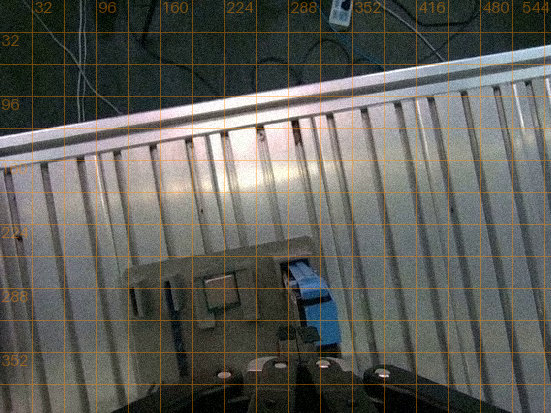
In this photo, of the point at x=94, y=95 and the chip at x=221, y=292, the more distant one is the point at x=94, y=95.
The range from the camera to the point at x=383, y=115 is 38.8 cm.
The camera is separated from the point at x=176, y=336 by 34.7 cm.
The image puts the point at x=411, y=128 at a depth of 38.9 cm.
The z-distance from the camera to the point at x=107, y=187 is 37.4 cm.
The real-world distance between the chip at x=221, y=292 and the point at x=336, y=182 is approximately 17.2 cm.
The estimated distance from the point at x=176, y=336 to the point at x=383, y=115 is 32.9 cm.
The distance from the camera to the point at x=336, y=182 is 38.4 cm.
